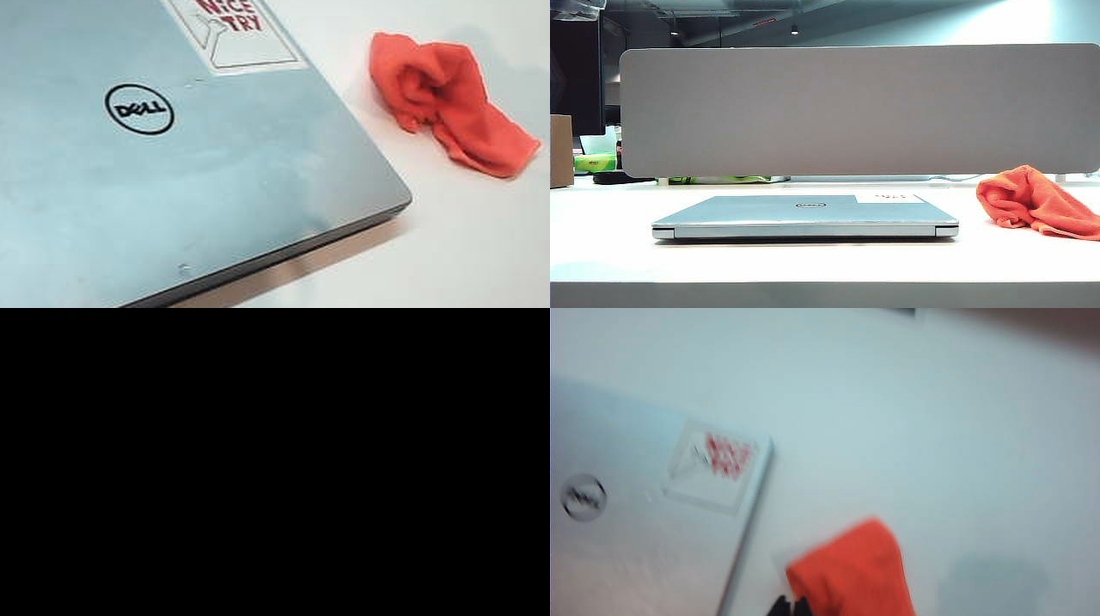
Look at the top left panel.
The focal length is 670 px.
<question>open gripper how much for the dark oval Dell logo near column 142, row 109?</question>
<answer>roughly 4.0 centimeters</answer>
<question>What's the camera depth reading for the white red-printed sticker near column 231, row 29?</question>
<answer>roughly 50.1 centimeters</answer>
